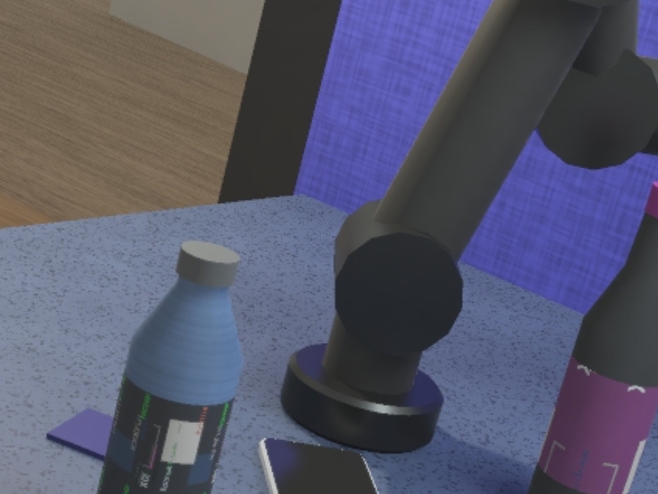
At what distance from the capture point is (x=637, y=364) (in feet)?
2.955

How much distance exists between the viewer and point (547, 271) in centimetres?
146.0

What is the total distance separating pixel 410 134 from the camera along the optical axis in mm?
1533

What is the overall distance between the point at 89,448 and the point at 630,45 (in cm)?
43.5

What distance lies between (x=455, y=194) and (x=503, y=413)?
23.2 cm

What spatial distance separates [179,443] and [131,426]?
0.086 ft

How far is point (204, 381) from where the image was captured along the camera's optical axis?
73.8 centimetres

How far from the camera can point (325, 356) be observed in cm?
103.6

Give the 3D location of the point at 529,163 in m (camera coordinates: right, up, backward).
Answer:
(0.194, 0.080, -1.460)

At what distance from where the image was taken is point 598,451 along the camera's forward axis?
3.008 ft

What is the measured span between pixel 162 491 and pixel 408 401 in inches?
11.58

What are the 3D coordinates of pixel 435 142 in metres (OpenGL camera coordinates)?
(0.069, 0.068, -0.974)

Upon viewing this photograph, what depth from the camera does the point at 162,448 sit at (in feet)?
2.447

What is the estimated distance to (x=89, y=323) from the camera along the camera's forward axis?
3.606ft
